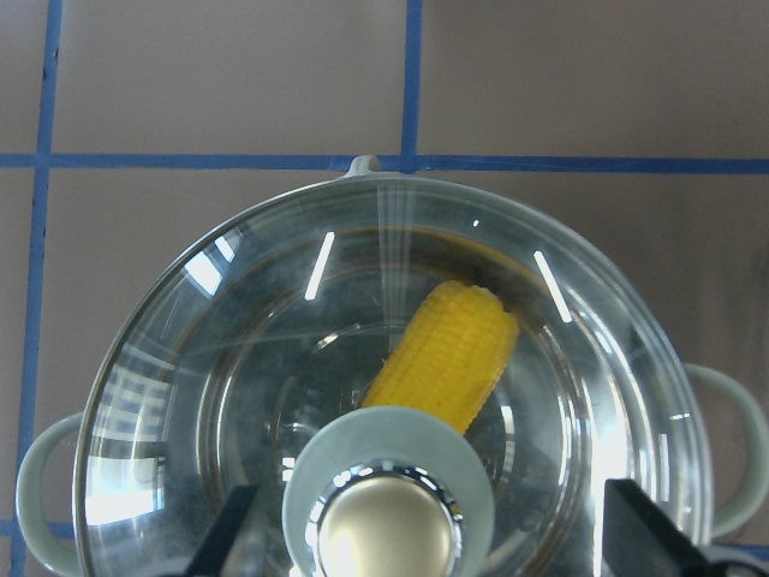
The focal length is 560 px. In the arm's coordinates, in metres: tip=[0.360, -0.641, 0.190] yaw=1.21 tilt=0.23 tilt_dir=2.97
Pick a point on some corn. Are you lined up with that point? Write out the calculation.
Corn: at (445, 369)
Going straight down, the gripper lands at: (429, 493)
Gap right in the image ≈ 0.010 m
Gap up in the image ≈ 0.035 m
Image right, in the arm's axes = (cos(yaw), sin(yaw)) = (cos(1.21), sin(1.21)) = (0.353, 0.936)
Image up, in the arm's axes = (-sin(yaw), cos(yaw)) = (-0.936, 0.353)
Move = gap right · image right + gap up · image up = 0.010 · (0.353, 0.936) + 0.035 · (-0.936, 0.353) = (-0.029, 0.022) m
New position = tip + move = (0.360, -0.641) + (-0.029, 0.022) = (0.331, -0.619) m
Distance to move = √((-0.029)² + 0.022²) = 0.036 m
Lined up (within 0.02 m)? 0.036 ≥ 0.02, so no
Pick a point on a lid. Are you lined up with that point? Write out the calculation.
Lid: at (262, 337)
Going straight down, the gripper lands at: (429, 493)
Gap right in the image ≈ -0.081 m
Gap up in the image ≈ 0.052 m
Image right, in the arm's axes = (cos(yaw), sin(yaw)) = (cos(1.21), sin(1.21)) = (0.353, 0.936)
Image up, in the arm's axes = (-sin(yaw), cos(yaw)) = (-0.936, 0.353)
Move = gap right · image right + gap up · image up = -0.081 · (0.353, 0.936) + 0.052 · (-0.936, 0.353) = (-0.077, -0.057) m
New position = tip + move = (0.360, -0.641) + (-0.077, -0.057) = (0.283, -0.698) m
Distance to move = √((-0.077)² + (-0.057)²) = 0.096 m
Lined up (within 0.02 m)? 0.096 ≥ 0.02, so no
